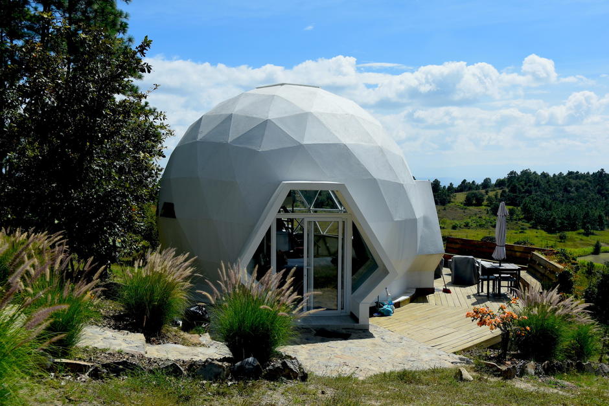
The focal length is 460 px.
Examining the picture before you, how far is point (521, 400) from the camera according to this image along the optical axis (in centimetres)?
671

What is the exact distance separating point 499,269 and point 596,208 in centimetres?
4735

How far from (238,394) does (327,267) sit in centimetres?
637

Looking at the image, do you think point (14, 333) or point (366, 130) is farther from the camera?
point (366, 130)

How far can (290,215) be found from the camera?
1160 centimetres

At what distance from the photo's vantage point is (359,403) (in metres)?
5.79

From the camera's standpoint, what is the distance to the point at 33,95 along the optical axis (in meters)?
9.99

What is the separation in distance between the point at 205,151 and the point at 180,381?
8201 millimetres

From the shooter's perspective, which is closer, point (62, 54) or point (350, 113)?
point (62, 54)

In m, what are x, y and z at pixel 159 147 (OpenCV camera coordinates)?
(-4.63, -1.76, 14.70)

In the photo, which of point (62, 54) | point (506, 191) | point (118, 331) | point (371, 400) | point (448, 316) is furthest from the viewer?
point (506, 191)

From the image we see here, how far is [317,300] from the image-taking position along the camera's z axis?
12016mm

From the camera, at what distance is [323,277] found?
39.1ft

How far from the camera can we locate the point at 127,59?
34.1ft

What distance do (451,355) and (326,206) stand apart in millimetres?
4534

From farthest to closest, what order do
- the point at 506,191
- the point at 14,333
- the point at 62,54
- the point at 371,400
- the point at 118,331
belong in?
the point at 506,191, the point at 62,54, the point at 118,331, the point at 371,400, the point at 14,333

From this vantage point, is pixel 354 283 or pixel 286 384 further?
pixel 354 283

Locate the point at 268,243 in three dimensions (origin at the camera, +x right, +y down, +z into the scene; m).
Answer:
(-0.90, 1.02, 11.52)

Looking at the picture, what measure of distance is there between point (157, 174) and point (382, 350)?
783 cm

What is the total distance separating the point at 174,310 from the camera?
27.1 feet

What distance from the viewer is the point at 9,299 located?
3504mm

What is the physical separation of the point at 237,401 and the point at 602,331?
1068cm

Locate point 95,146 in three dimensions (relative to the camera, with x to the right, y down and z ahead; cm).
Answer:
(-470, -127, 1034)
